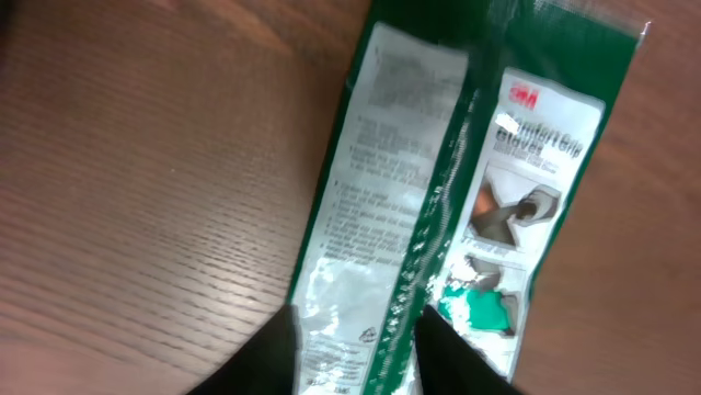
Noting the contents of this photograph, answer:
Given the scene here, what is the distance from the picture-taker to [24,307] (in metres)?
0.182

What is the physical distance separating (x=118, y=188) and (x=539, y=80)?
0.221 m

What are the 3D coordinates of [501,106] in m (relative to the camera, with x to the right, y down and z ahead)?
(0.075, -0.046, 0.179)

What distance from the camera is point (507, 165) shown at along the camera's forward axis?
0.593 feet

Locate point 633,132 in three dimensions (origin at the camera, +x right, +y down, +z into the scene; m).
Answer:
(0.162, -0.038, 0.203)

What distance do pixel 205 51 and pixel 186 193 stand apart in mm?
72

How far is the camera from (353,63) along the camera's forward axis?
17.6 cm

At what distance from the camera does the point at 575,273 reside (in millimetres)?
210

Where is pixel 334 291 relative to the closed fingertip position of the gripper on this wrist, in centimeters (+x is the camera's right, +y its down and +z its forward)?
(-0.9, 1.4, 8.9)

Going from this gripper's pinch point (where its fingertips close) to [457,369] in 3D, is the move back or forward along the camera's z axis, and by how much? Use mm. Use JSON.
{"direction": "back", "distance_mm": 35}

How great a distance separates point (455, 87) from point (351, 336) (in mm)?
138

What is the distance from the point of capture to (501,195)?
18.2cm

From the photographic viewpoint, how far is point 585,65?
0.603 feet

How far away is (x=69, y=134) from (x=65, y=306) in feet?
0.292

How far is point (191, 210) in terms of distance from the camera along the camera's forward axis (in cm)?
18.4

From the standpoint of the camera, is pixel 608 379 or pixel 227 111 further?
pixel 608 379

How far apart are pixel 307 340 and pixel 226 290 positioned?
0.051m

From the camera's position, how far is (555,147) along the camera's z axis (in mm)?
184

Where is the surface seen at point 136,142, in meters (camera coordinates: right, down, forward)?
(-0.109, -0.028, 0.177)

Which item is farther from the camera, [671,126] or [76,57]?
[671,126]

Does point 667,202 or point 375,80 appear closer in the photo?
point 375,80

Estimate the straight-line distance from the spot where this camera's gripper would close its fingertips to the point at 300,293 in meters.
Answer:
0.095

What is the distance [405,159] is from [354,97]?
4.0 cm

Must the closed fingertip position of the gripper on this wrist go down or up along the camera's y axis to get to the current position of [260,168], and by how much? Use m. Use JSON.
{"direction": "up", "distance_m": 0.049}

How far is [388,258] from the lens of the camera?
18.5 cm
